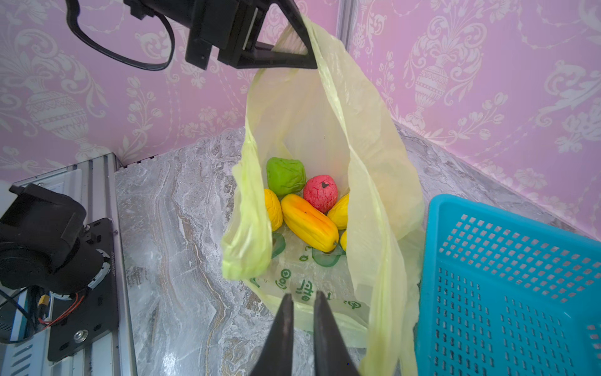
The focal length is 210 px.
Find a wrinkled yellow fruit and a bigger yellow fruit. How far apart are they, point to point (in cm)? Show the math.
Wrinkled yellow fruit: pixel (272, 202), depth ≈ 35.4 cm
Bigger yellow fruit: pixel (311, 226), depth ≈ 34.1 cm
Difference across the image ≈ 7.4 cm
Depth difference = 35.4 - 34.1 = 1.3 cm
Total distance = √(difference across the image² + depth difference²) = √(7.4² + 1.3²) = 7.5 cm
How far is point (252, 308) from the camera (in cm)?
30.4
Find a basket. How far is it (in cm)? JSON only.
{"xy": [510, 304], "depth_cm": 30.8}
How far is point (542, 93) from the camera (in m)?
0.39
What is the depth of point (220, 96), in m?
0.60
